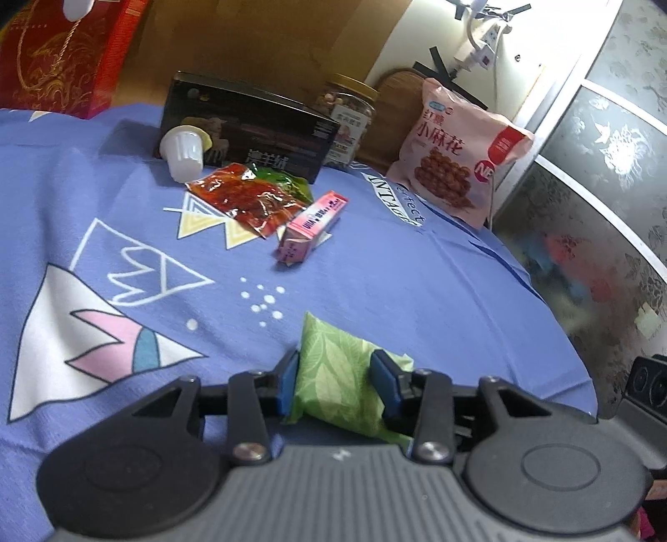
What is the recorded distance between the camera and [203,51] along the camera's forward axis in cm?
35.3

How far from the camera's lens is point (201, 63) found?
0.367 meters

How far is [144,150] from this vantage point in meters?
0.249

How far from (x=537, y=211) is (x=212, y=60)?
0.758 meters

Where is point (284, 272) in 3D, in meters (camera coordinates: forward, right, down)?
(0.218, -0.040, -0.011)

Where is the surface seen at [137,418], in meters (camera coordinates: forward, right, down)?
(0.062, -0.052, 0.034)

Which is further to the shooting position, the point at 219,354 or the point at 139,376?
the point at 219,354

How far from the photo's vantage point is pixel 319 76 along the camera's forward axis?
45.2 centimetres

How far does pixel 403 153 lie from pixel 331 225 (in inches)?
14.44

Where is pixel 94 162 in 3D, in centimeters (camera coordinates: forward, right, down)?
(19.7, -22.2, -11.3)

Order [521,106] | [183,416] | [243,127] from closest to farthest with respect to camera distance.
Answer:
[183,416]
[243,127]
[521,106]

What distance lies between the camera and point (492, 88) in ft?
1.801

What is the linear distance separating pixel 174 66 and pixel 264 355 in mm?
491

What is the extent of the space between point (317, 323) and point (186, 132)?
0.731 ft

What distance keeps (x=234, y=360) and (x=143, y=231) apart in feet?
0.369

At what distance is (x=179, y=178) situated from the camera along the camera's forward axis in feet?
0.768

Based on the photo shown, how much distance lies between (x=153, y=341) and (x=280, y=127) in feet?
0.866

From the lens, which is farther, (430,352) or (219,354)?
(430,352)

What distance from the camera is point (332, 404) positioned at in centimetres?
13.2

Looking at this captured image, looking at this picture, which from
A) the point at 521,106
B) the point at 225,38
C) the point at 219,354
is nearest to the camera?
the point at 219,354

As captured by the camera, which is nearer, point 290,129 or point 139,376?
point 139,376

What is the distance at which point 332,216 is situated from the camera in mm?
271

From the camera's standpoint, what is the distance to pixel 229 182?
260mm
